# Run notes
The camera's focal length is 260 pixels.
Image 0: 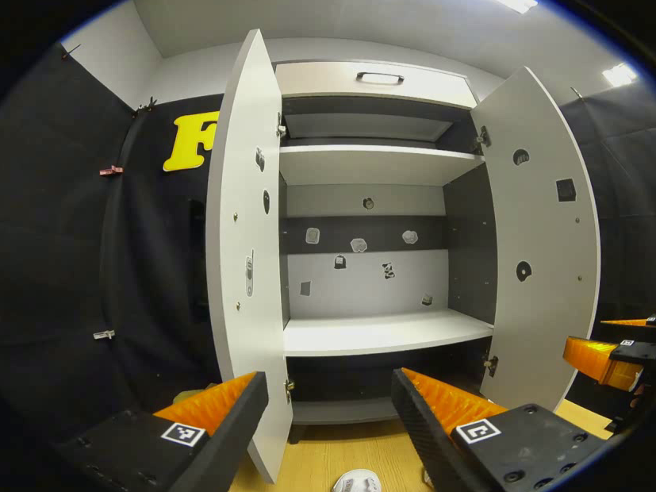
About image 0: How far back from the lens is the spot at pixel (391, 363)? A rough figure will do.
Measured from the camera, the spot at pixel (391, 363) is 661 millimeters away.
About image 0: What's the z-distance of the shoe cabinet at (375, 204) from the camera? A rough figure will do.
The camera depth at the shoe cabinet at (375, 204) is 745 millimeters.
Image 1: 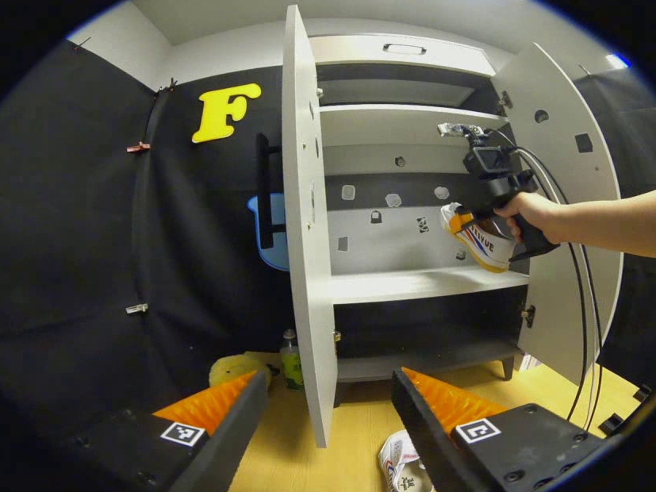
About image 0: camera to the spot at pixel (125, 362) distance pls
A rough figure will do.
The z-distance from the camera to the spot at pixel (125, 362) is 641 millimeters.
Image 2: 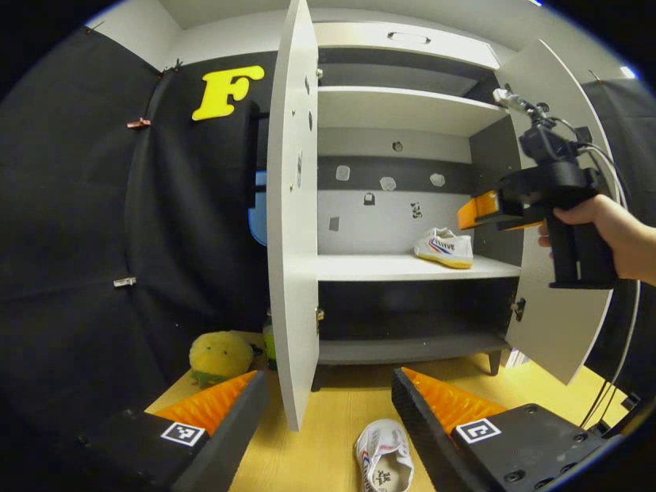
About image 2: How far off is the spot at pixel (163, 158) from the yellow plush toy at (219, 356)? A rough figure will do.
From the yellow plush toy at (219, 356) to the spot at pixel (163, 158) it is 827 millimeters.
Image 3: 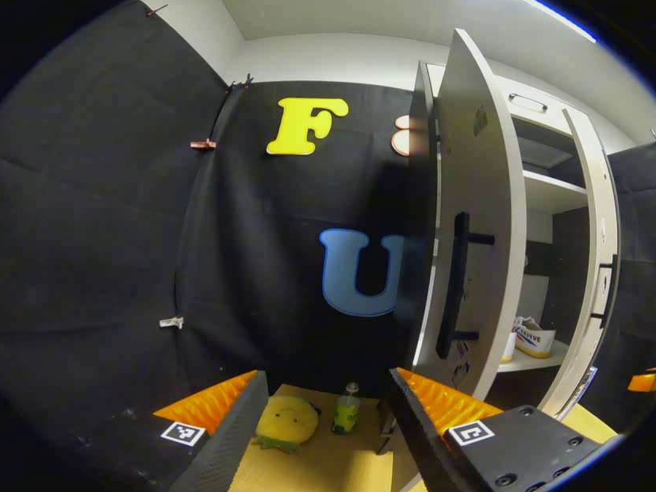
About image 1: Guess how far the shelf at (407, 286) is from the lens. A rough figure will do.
The distance between the lens and the shelf at (407, 286) is 521 millimeters.
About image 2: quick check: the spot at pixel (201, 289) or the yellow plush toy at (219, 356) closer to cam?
Of the spot at pixel (201, 289) and the yellow plush toy at (219, 356), the one in front from the camera's view is the yellow plush toy at (219, 356).
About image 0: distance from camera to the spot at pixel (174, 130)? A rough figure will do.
In camera coordinates, the spot at pixel (174, 130) has a depth of 822 millimeters.
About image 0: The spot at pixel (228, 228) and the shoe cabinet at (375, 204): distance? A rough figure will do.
The spot at pixel (228, 228) and the shoe cabinet at (375, 204) are 586 millimeters apart.
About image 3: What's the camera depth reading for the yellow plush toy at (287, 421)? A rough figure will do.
Relative to the camera, the yellow plush toy at (287, 421) sits at a depth of 447 millimeters.
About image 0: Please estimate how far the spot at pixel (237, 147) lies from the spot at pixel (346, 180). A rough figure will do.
A straight line from the spot at pixel (237, 147) to the spot at pixel (346, 180) would be 505 millimeters long.
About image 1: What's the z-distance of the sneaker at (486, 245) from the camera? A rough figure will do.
In camera coordinates, the sneaker at (486, 245) has a depth of 416 millimeters.
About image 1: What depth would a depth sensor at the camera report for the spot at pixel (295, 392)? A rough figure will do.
The photo places the spot at pixel (295, 392) at a depth of 542 millimeters.
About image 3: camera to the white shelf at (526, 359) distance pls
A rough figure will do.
The white shelf at (526, 359) is at a depth of 360 millimeters.
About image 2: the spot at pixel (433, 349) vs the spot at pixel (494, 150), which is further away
Given the spot at pixel (433, 349) and the spot at pixel (494, 150), the farther one from the lens is the spot at pixel (494, 150).
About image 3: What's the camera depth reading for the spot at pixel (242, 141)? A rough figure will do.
The spot at pixel (242, 141) appears at a camera distance of 869 millimeters.
